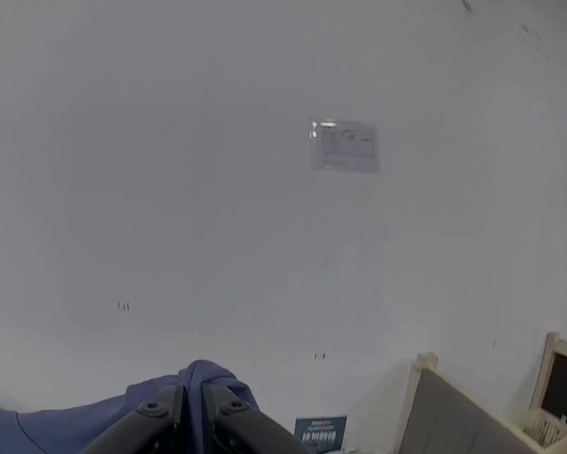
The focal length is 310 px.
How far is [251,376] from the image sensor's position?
87.2 centimetres

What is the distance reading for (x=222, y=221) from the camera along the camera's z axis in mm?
888

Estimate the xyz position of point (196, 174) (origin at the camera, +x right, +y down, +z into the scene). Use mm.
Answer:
(-249, -157, 884)

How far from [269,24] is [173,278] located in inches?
35.70

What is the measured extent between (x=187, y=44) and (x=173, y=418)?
1.10m

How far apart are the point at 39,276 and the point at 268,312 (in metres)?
0.76

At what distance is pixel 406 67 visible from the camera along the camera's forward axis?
1011 mm

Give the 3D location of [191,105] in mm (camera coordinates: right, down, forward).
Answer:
(-267, -384, 893)

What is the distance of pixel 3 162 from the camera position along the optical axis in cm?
78.2

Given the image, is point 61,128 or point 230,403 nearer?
point 230,403

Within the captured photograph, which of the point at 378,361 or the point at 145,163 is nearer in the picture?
the point at 145,163

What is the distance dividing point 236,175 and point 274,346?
1.701ft

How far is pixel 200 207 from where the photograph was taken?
88.1 cm

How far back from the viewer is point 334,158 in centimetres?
94.9

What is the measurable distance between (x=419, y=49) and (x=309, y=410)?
1.33m

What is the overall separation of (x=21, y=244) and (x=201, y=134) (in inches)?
28.41

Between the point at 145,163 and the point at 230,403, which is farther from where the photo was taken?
the point at 145,163

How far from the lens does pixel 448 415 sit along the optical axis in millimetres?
656

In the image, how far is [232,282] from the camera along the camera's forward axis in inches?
34.69

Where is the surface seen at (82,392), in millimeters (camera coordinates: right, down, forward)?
(-640, 558, 779)

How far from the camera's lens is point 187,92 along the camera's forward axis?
894 millimetres
